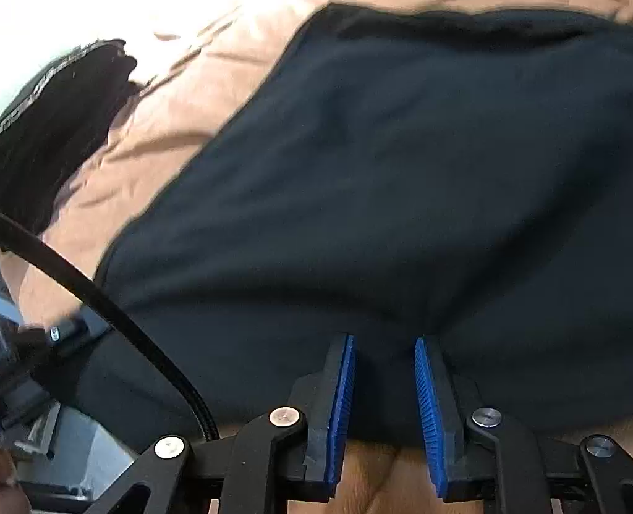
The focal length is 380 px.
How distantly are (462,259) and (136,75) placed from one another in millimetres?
452

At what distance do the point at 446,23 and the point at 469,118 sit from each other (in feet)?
0.275

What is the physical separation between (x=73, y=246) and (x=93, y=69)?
7.46 inches

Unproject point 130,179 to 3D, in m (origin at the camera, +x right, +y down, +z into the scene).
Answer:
(-0.157, -0.062, 0.297)

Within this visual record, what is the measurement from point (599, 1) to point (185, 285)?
1.119ft

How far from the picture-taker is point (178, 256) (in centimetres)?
16.7

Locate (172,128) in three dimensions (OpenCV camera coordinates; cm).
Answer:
(-12.7, -10.9, 31.1)

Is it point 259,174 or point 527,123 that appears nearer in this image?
point 527,123

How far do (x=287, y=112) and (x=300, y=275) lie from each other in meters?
0.099

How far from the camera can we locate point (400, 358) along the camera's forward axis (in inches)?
4.54

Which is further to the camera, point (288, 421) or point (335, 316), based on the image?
point (335, 316)

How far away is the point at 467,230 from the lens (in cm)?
11.7

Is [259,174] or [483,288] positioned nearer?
[483,288]

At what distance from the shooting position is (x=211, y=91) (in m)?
0.320

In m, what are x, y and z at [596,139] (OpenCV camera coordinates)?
(0.098, -0.043, 0.109)

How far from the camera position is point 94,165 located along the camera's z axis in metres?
0.344

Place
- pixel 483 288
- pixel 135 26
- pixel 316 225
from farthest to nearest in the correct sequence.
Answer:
pixel 135 26 → pixel 316 225 → pixel 483 288

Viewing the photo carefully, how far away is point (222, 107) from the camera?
0.956 ft

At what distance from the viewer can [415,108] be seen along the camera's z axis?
16.0 cm

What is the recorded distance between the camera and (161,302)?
0.530 ft

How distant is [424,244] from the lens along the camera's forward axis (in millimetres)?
122

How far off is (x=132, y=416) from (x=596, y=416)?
0.171 m

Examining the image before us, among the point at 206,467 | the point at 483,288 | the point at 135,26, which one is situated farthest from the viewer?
the point at 135,26
